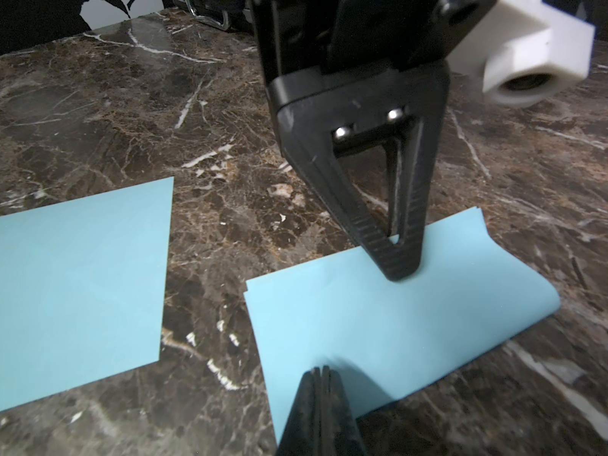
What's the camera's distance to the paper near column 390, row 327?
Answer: 10.6 cm
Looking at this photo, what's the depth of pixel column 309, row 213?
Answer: 15.4 cm
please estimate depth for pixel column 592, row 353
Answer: 9.6 cm
